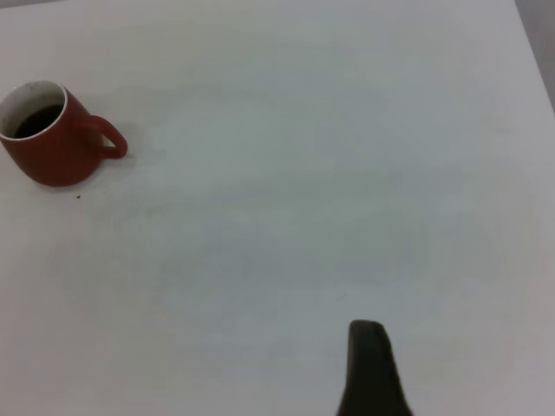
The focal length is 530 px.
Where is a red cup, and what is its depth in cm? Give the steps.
Location: (58, 156)
Edge pixels: (27, 173), (81, 105)
Size in the image = sqrt((81 - 27)^2 + (173 - 105)^2) = 87 px
Physical size: about 9.5 cm
Distance = focal length * physical size / size in the image = 530 * 9.5 / 87 = 57.9 cm
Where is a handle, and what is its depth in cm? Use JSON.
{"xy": [95, 123], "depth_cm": 56.6}
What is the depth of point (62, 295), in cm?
53.5
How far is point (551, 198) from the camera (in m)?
0.53
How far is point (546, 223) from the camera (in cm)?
51.6
